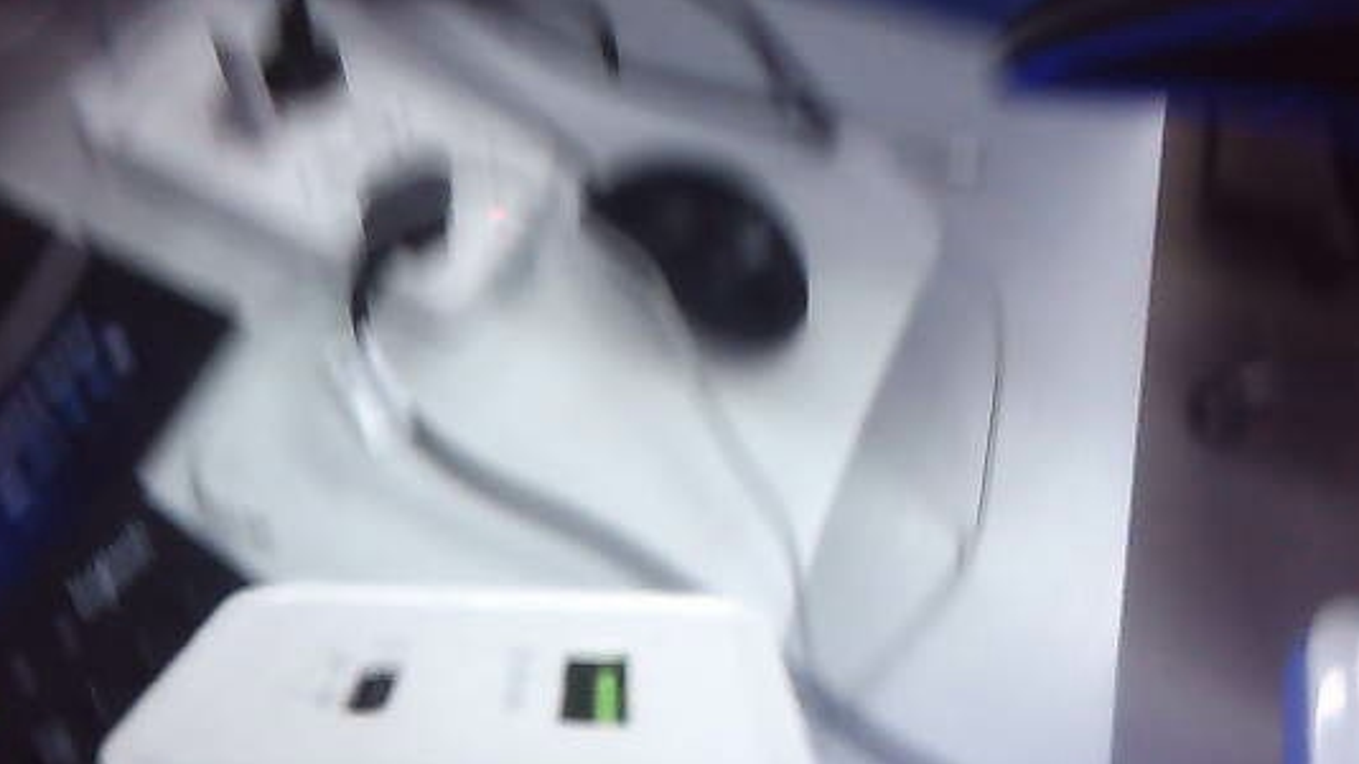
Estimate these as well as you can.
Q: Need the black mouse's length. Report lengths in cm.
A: 9.9
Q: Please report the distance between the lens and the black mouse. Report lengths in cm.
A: 46.4
